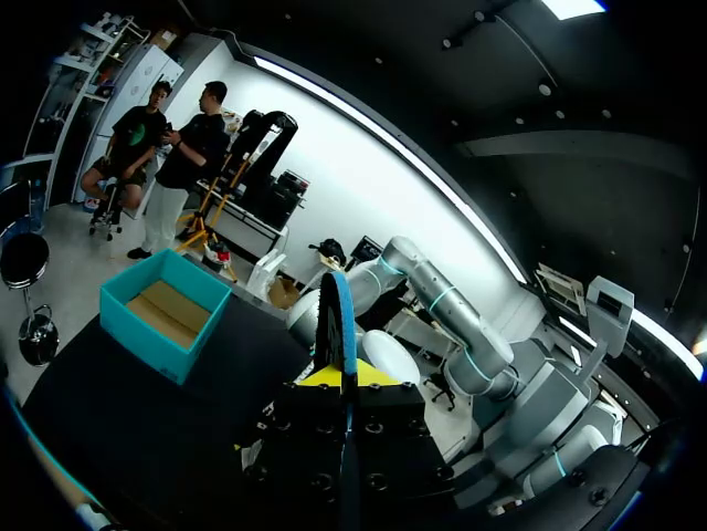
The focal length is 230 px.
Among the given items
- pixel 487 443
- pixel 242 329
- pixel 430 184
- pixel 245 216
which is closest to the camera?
pixel 487 443

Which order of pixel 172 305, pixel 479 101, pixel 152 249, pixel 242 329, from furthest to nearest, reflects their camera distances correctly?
pixel 479 101, pixel 152 249, pixel 242 329, pixel 172 305

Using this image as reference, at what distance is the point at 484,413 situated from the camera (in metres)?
0.597

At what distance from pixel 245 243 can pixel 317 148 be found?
1.649m

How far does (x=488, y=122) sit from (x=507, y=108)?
0.362m

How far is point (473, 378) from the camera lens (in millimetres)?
478

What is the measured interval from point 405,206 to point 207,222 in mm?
2836

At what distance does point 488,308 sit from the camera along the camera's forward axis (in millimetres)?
4129

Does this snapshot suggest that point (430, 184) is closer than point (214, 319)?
No

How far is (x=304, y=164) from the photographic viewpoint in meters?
2.821

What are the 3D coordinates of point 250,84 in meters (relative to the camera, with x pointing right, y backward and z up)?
(-1.439, -2.283, 2.639)

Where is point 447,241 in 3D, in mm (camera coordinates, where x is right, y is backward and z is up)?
(1546, -3514, 470)

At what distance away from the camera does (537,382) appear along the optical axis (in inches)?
17.80

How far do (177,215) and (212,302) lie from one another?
4.375 ft

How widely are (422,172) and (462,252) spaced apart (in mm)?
1544

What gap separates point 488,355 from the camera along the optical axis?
18.21 inches

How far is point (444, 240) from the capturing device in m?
3.498

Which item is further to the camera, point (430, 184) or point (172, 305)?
point (430, 184)

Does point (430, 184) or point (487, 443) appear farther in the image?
point (430, 184)

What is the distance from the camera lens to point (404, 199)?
319.4 centimetres

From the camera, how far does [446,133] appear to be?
2.605 metres

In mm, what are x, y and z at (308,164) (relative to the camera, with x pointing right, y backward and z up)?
(-569, -2830, 1410)

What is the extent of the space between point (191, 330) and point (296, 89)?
327.4 centimetres
